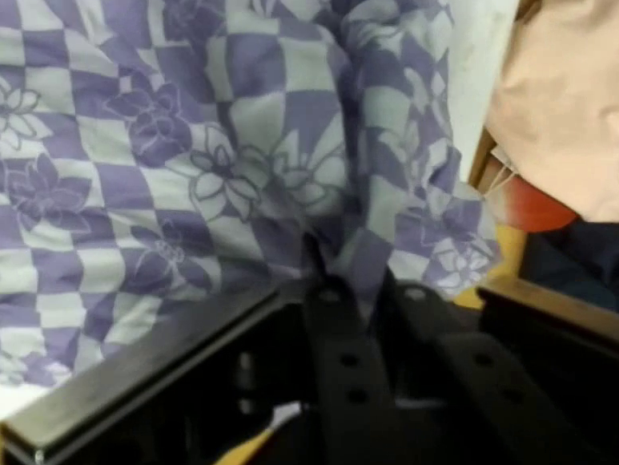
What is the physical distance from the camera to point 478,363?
105 mm

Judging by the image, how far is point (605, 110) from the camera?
1.394ft

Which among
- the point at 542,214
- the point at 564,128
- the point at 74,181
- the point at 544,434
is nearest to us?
the point at 544,434

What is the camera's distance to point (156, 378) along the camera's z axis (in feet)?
0.325

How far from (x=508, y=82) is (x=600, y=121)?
6.8 cm

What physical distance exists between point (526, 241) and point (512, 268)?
2.6 cm

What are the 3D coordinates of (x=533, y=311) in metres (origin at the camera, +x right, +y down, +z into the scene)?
(0.045, 0.016, 0.126)

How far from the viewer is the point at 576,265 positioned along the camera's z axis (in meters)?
0.500

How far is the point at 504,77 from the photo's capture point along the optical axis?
418 millimetres

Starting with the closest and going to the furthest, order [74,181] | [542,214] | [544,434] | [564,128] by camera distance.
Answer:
[544,434] < [74,181] < [564,128] < [542,214]

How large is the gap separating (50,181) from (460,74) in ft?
0.630

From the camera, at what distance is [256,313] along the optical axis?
123mm

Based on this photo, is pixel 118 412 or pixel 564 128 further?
pixel 564 128

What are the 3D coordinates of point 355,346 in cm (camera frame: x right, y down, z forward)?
(0.8, 2.0, 10.8)

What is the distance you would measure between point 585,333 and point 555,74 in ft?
1.123

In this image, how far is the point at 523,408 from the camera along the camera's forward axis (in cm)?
9.1

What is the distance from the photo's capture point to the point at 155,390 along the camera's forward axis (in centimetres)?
9.7

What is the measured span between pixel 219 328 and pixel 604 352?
71 millimetres

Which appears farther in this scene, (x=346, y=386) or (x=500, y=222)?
(x=500, y=222)

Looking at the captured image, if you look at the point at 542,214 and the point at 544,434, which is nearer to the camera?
the point at 544,434

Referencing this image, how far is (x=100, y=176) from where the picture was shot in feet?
0.554

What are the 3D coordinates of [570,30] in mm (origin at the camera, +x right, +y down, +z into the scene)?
(173, -136, 412)

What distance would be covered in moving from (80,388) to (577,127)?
1.348ft
